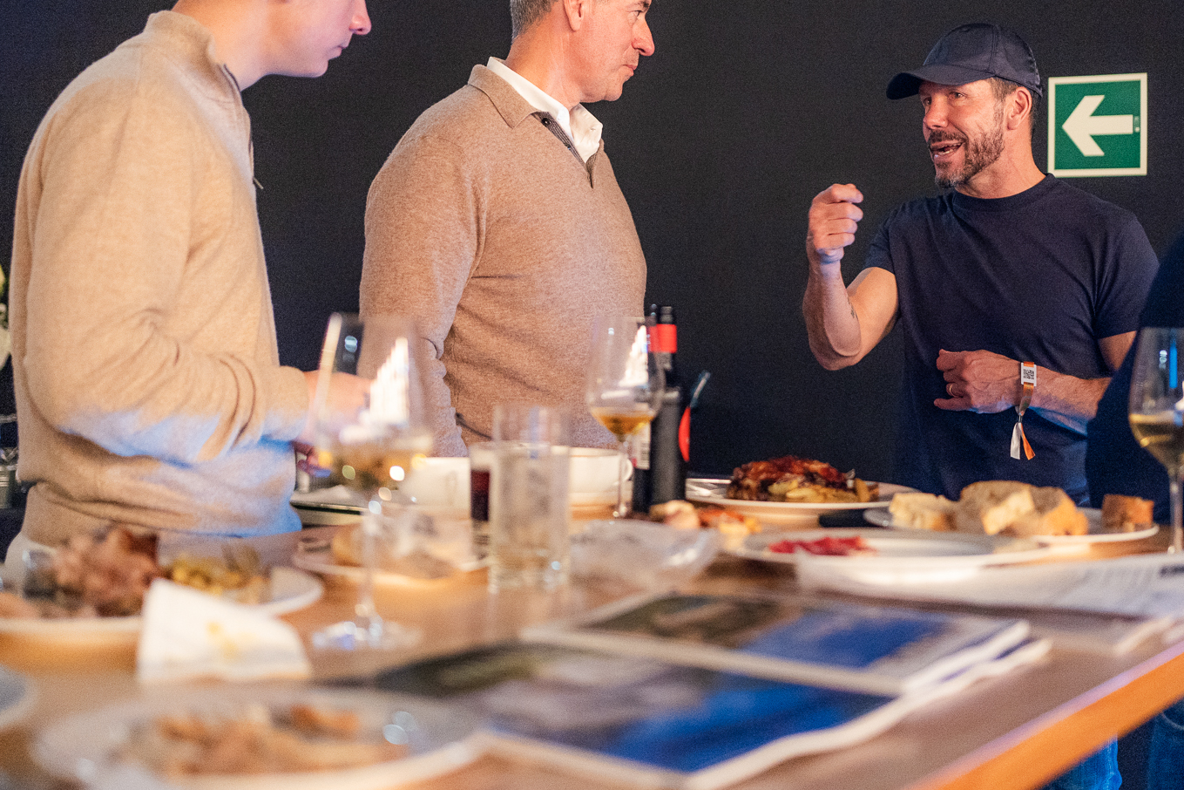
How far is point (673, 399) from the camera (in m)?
1.604
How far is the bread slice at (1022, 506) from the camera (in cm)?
147.9
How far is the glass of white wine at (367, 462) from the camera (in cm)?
107.2
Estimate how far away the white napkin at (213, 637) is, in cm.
92.1
